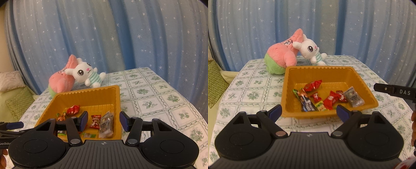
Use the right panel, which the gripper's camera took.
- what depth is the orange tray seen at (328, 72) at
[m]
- 0.370 m
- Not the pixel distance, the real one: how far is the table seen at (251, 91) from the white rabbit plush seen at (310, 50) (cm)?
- 30.7 cm
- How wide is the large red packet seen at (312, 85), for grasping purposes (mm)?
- 29 mm
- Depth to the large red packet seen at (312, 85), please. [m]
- 0.326 m
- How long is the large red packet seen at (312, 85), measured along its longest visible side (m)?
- 0.067 m
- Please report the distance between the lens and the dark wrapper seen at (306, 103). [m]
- 0.278 m
